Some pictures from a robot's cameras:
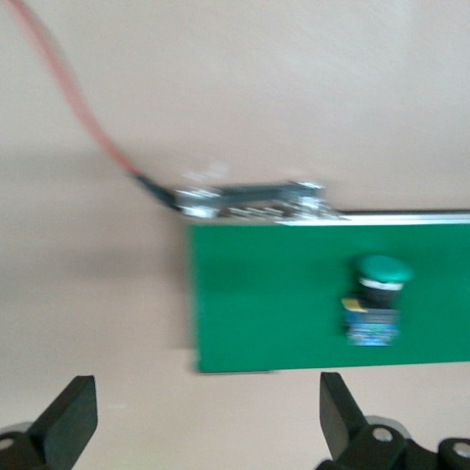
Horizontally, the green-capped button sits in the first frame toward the right.
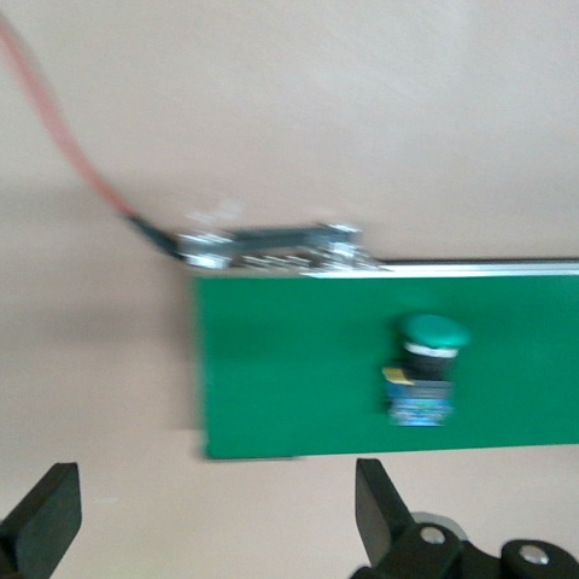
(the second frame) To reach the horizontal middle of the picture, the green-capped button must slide left.
